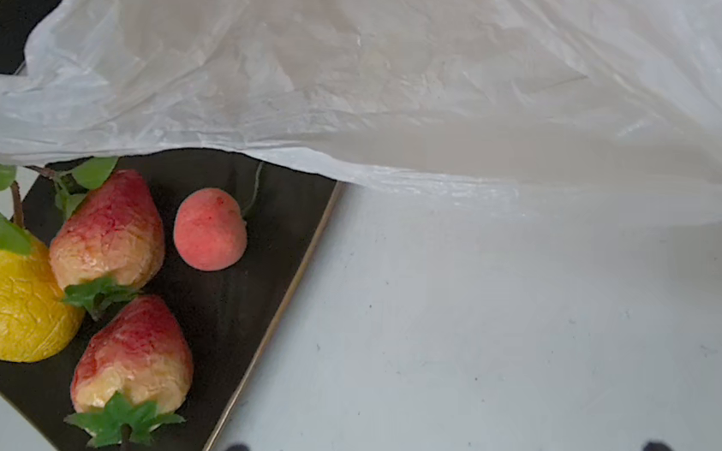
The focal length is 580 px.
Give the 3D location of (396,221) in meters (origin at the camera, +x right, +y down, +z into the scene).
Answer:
(0.021, -0.003, 0.312)

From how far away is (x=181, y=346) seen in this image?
317 mm

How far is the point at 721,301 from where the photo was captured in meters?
0.24

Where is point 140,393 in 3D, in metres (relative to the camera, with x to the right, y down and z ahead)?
(-0.099, 0.070, 0.297)

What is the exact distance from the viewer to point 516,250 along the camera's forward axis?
0.28m

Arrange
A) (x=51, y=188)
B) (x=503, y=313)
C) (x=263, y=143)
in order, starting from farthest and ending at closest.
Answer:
1. (x=51, y=188)
2. (x=503, y=313)
3. (x=263, y=143)

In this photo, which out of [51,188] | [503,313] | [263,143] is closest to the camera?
[263,143]

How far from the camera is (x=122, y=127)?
8.43 inches

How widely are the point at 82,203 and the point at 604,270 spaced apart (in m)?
0.28

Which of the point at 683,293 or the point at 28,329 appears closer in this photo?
the point at 683,293

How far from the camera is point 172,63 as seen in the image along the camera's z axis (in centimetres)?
21.3

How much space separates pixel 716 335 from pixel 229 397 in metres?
0.23

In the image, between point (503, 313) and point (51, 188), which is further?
point (51, 188)

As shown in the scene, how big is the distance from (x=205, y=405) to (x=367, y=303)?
93 millimetres

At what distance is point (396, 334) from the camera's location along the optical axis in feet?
0.98

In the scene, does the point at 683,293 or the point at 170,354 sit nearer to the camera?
the point at 683,293

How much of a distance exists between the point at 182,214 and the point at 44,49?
13.2 cm

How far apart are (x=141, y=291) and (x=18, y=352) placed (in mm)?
63

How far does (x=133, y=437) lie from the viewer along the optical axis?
0.31 meters

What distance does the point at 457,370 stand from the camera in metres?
0.28

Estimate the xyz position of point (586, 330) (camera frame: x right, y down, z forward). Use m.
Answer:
(0.105, 0.045, 0.260)

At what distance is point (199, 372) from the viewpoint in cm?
32.8

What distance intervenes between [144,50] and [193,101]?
0.077 feet
